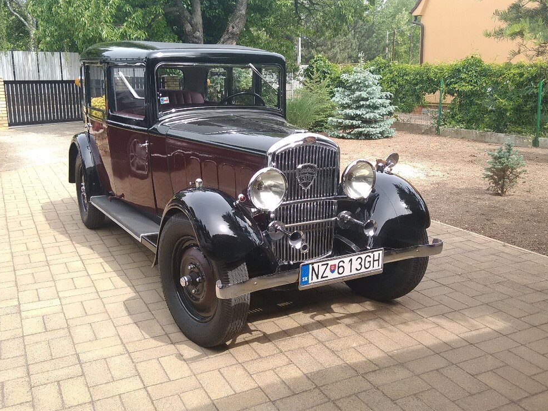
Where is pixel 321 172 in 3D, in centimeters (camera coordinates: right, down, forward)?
(34, -23, 377)

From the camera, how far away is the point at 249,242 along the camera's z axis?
3.26 metres

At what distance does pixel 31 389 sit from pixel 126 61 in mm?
3020

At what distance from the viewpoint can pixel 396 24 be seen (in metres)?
51.4

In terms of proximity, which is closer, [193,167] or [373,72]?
[193,167]

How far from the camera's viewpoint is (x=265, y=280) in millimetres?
3226

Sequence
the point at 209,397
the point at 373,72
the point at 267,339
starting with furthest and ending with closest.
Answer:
the point at 373,72
the point at 267,339
the point at 209,397

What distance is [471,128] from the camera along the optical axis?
1411 cm

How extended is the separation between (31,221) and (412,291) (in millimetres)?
4646

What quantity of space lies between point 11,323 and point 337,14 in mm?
13818

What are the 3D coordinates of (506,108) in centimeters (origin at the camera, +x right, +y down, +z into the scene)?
(566, -235, 1288)

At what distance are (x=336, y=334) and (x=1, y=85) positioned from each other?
14827 mm

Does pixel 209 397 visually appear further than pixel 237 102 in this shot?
No

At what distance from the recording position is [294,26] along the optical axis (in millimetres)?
16466

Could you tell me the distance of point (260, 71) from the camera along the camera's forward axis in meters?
4.98

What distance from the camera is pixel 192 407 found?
2.86 meters

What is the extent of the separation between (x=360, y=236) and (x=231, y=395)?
1519 millimetres

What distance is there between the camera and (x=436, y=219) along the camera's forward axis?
21.4ft

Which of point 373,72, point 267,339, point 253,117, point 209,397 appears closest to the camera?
point 209,397

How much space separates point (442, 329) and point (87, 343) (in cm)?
246

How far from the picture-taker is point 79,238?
5.86 m

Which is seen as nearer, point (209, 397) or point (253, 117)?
point (209, 397)

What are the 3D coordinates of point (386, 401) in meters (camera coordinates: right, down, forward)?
(0.62, 1.07, 2.92)
